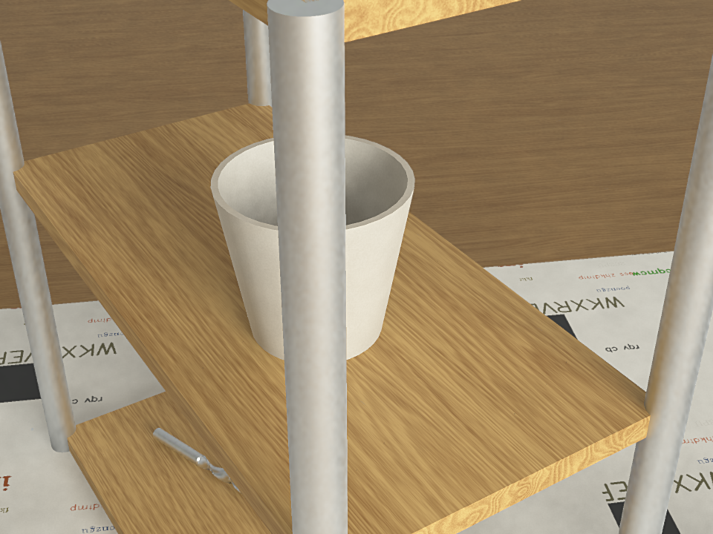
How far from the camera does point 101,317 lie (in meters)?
0.870

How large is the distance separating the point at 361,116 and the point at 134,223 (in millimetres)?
2393

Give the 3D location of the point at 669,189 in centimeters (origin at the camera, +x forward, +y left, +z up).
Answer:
(259.3, -76.0, 18.8)

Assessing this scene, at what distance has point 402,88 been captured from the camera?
308.2 cm

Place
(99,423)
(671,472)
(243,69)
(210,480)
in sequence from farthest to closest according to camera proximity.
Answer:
1. (243,69)
2. (99,423)
3. (210,480)
4. (671,472)

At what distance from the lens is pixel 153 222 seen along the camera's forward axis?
0.571 m

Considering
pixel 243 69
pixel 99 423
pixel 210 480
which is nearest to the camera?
pixel 210 480

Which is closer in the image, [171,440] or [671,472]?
[671,472]

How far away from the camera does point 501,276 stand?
920mm

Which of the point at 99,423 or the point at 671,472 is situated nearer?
the point at 671,472

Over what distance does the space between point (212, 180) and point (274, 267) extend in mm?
50

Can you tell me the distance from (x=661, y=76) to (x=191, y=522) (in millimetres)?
2773

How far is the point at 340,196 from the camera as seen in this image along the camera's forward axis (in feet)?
0.926

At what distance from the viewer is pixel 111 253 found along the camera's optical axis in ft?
1.792

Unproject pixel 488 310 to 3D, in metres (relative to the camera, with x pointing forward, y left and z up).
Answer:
(0.505, -0.062, -0.021)

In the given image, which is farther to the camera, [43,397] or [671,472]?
[43,397]

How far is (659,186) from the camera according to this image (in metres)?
2.605

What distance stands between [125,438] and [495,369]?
35.1 centimetres

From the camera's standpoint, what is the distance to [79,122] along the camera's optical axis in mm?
2901

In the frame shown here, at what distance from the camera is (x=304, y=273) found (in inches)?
11.44

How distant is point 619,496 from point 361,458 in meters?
0.339

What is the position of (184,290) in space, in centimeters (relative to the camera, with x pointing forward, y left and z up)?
(51.9, 8.3, -1.1)

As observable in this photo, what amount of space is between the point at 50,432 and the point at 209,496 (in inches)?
5.03
